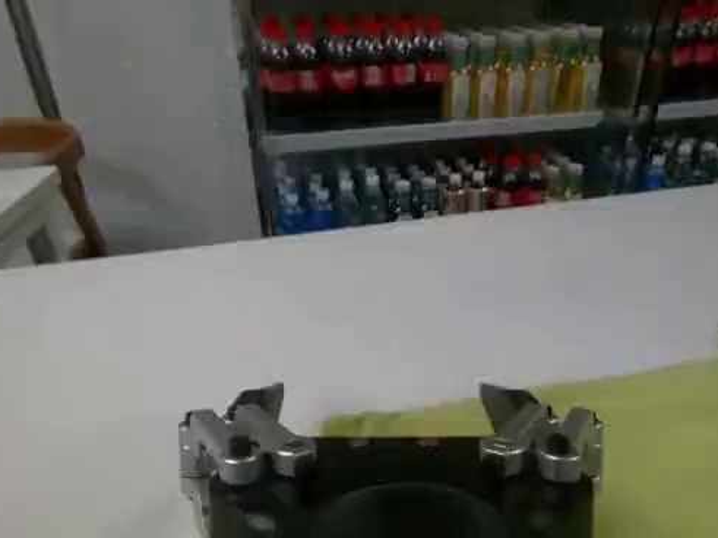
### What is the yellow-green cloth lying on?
The yellow-green cloth is lying on the white table.

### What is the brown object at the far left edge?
It looks like part of a brown wooden chair.

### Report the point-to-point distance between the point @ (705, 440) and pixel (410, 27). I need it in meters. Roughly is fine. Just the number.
1.1

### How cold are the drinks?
The photo can't show how cold the drinks are.

